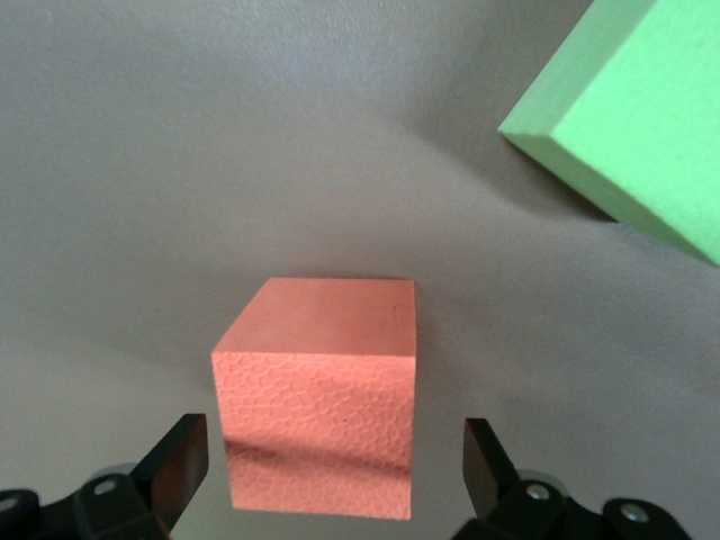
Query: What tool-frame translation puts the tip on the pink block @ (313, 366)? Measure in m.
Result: 0.004 metres left, 0.040 metres up and 0.038 metres back to get there.
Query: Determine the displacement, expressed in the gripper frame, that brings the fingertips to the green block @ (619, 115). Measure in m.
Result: To get to the green block @ (619, 115): 0.068 metres right, 0.104 metres up and 0.057 metres back.
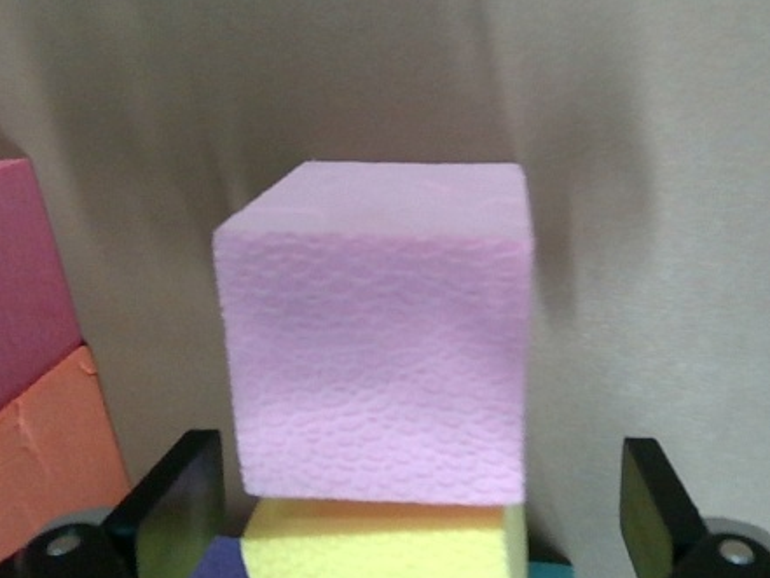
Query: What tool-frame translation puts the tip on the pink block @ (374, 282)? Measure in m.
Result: 0.006 metres left, 0.054 metres up and 0.039 metres back to get there.
